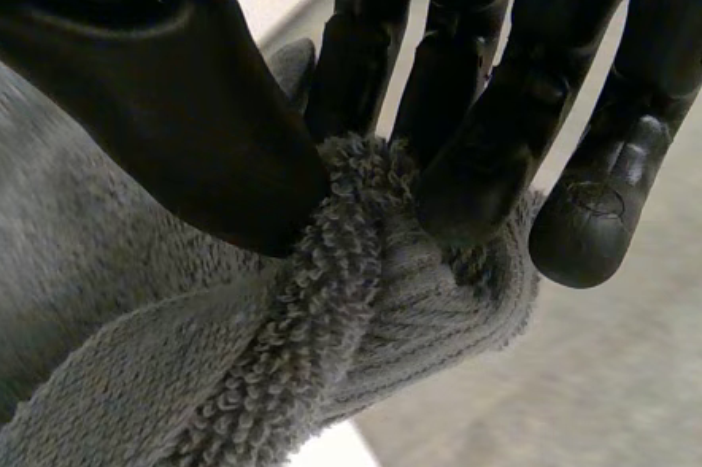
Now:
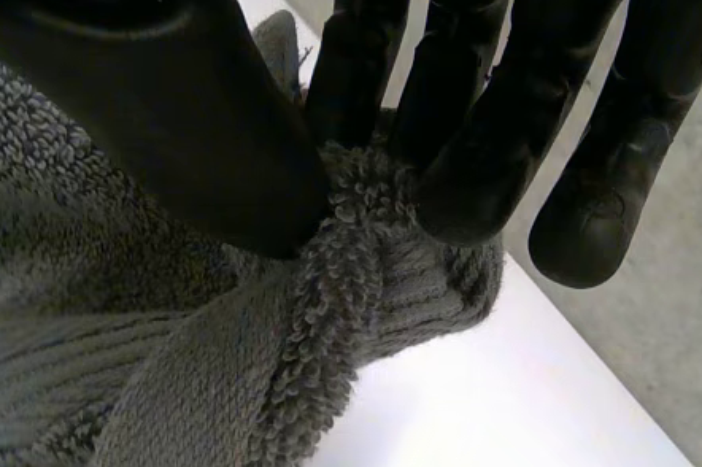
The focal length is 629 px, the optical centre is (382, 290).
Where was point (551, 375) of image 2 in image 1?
out of view
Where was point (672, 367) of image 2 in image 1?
out of view
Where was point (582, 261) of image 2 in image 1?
on the gripper
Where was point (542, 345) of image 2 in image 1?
out of view
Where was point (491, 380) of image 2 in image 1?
out of view
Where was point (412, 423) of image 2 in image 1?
out of view
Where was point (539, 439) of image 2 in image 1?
out of view
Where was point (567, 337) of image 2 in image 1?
out of view
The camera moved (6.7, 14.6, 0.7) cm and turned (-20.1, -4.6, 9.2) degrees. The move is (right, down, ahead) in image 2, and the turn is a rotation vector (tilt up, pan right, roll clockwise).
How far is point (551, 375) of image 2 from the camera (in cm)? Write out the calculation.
Same point in image 1: out of view, so can't triangulate
Depth by eye ≈ 50.8 cm
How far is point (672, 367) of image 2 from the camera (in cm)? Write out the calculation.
Same point in image 1: out of view, so can't triangulate
Depth by eye ≈ 60.4 cm
